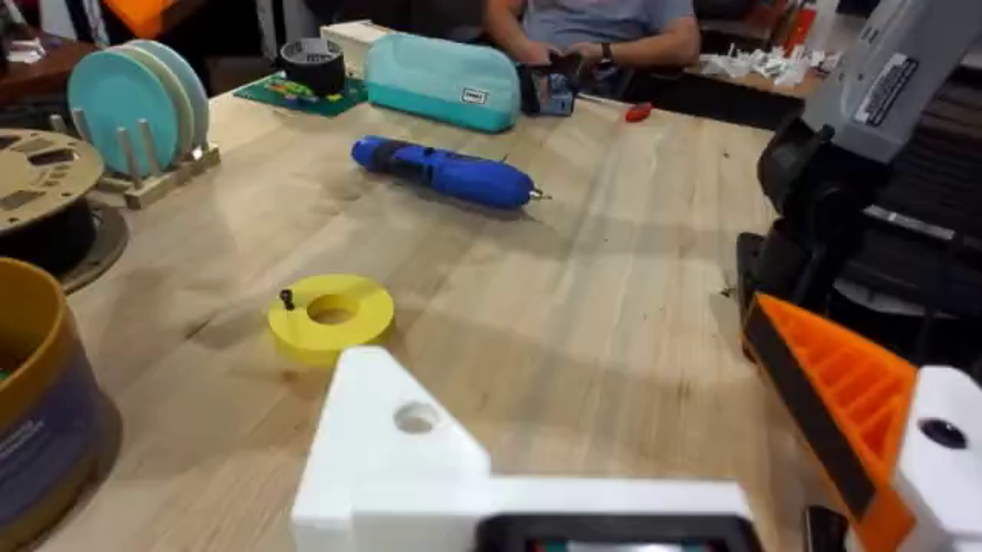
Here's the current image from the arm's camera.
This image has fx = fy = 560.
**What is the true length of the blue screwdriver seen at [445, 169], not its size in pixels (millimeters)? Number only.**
212

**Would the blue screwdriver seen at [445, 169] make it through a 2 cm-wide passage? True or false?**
False.

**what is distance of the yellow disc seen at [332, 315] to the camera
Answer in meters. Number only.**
0.425

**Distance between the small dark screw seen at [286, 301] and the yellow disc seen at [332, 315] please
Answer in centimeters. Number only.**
3.8

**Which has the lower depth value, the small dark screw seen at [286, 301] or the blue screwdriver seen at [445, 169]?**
small dark screw

